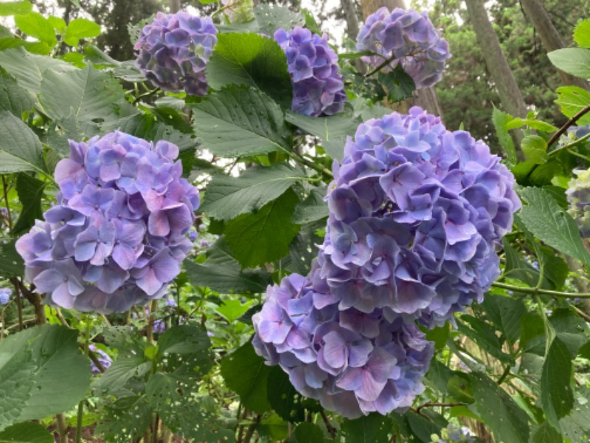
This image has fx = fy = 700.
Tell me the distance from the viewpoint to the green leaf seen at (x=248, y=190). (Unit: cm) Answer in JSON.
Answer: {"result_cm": 74.4}
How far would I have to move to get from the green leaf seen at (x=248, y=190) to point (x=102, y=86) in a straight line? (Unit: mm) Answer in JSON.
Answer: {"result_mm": 242}
